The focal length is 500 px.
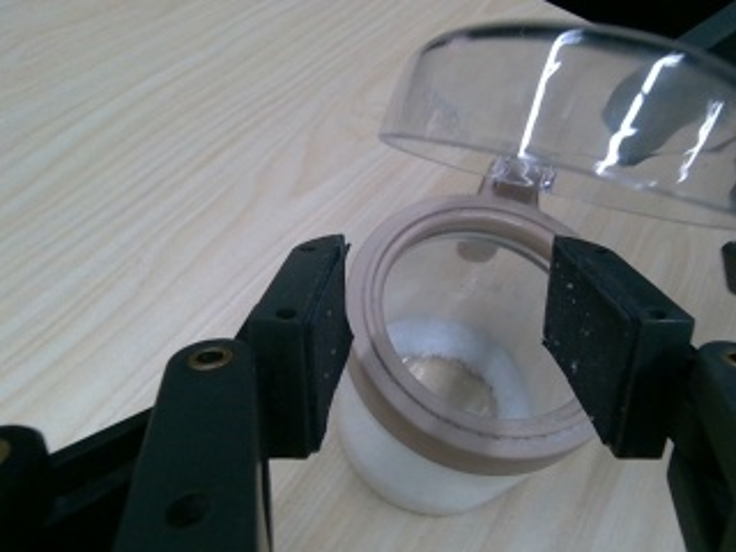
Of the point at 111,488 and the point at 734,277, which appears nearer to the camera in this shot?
the point at 111,488

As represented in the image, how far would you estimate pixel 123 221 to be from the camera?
250 millimetres

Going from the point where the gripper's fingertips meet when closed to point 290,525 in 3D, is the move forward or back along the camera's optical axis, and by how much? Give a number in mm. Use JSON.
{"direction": "forward", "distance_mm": 72}

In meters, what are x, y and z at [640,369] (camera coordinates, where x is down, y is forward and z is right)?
(0.014, 0.072, 0.042)

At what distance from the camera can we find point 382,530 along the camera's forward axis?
0.183 meters

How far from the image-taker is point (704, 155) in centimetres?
9.5

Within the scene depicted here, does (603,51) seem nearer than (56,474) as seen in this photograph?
No

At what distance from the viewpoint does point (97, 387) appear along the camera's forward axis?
0.675ft

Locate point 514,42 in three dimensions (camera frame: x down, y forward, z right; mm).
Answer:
(-49, 101, 31)

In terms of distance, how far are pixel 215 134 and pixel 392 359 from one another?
0.698 feet

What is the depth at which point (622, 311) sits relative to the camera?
0.074 meters

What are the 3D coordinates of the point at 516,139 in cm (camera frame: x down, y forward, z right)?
(-2.8, 10.0, 3.1)

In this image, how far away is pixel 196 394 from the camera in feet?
0.218

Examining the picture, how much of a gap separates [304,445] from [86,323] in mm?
176

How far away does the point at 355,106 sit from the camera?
311 mm

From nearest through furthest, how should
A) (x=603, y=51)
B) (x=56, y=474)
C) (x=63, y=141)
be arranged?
(x=56, y=474) < (x=603, y=51) < (x=63, y=141)

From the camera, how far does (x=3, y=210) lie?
24.8 centimetres

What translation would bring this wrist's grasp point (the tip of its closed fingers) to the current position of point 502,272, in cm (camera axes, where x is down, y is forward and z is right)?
(-0.3, 5.5, 2.5)

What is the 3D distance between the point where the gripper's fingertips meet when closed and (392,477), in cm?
9.0

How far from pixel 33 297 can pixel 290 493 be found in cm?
13.9

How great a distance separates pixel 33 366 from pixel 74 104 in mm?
158

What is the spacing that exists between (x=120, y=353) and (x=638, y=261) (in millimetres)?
257

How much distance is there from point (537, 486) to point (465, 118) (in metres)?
0.155

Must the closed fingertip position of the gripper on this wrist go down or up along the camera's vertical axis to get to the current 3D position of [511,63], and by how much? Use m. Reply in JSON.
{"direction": "up", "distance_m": 0.046}

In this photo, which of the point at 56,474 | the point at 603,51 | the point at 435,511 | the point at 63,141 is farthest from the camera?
the point at 63,141

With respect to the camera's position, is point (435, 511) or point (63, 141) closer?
point (435, 511)

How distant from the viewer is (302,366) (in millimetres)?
78
